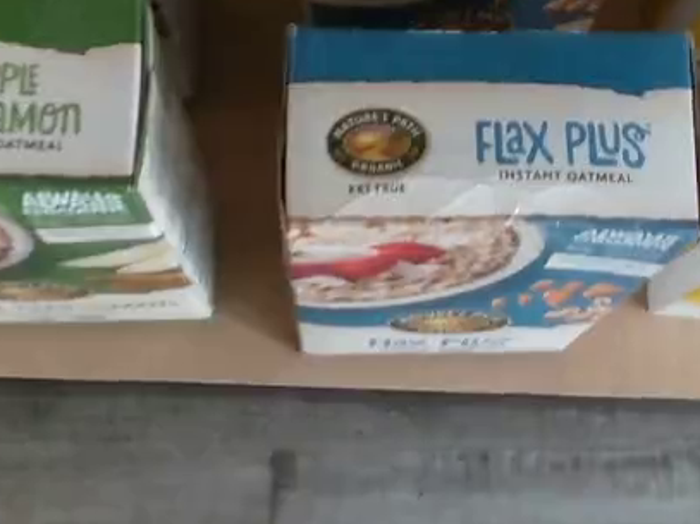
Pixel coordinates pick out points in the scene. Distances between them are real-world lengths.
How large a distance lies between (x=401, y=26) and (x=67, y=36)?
167mm

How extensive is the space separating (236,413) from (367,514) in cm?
9.0

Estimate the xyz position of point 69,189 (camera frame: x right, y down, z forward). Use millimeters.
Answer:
(-81, -21, 303)

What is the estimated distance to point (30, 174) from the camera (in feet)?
0.990

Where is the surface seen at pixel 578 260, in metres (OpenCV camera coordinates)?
(0.075, -0.001, 0.339)

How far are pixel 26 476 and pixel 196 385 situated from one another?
10.1 cm

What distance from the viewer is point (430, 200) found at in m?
0.300

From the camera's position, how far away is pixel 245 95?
52.0cm

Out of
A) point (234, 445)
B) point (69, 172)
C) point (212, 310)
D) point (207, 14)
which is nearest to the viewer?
point (69, 172)

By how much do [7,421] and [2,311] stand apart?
131 mm

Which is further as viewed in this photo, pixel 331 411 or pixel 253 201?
pixel 331 411

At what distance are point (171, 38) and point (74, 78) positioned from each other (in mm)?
147

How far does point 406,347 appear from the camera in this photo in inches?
18.08

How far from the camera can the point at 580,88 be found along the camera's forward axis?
0.310 meters

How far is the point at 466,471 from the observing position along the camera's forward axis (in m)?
0.561

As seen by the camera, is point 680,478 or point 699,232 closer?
point 699,232

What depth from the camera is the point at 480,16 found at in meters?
0.435

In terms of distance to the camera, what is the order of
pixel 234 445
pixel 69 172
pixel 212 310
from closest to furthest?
pixel 69 172, pixel 212 310, pixel 234 445

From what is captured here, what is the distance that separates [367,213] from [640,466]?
0.329m

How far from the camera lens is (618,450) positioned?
56.4 cm

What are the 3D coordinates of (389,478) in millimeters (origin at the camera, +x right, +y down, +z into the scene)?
(21, 118, 560)

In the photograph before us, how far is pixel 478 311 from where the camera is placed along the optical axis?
0.400 m

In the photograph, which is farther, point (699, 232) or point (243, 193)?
point (243, 193)
